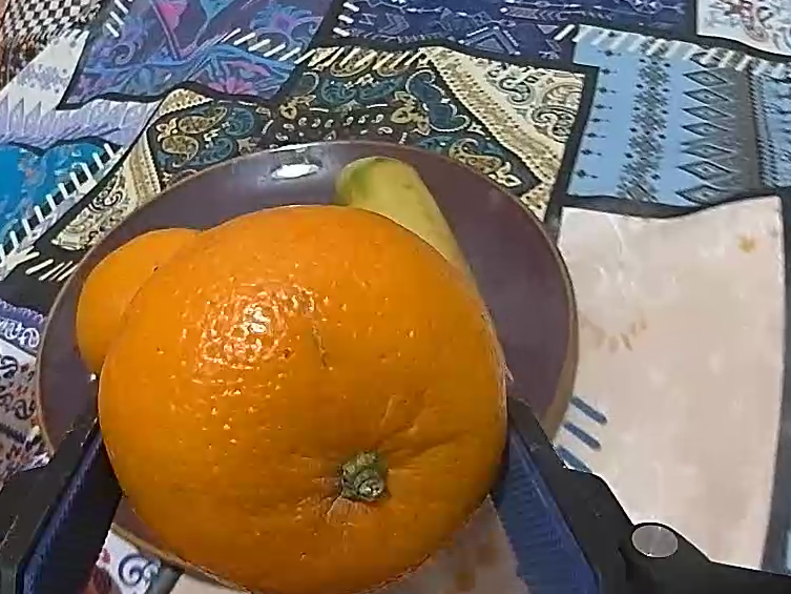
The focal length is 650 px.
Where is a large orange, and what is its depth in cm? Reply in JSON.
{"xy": [306, 379], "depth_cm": 9.1}
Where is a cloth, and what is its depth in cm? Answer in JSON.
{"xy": [626, 3], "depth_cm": 31.3}
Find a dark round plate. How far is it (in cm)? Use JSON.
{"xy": [516, 264], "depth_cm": 22.5}
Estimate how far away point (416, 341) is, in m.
0.096
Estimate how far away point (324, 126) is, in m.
0.331
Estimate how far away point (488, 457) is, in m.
0.099
